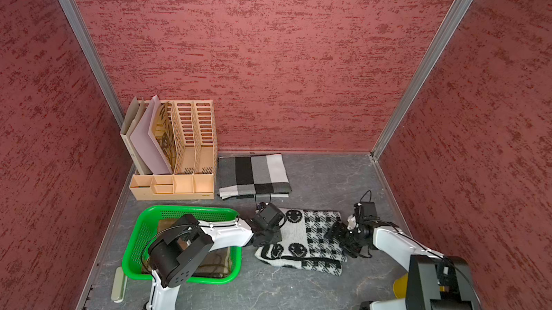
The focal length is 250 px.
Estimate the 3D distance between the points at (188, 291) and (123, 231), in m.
0.35
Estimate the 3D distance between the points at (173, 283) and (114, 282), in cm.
43.7
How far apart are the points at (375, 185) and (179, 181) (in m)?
0.86
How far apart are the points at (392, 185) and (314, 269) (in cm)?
58.6
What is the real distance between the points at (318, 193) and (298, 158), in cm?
21.8
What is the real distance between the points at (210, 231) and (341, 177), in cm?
79.5
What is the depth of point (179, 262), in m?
0.49
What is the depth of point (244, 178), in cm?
110.4
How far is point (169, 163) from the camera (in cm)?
103.1
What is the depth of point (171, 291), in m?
0.57
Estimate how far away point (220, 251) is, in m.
0.88
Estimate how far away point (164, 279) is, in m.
0.49
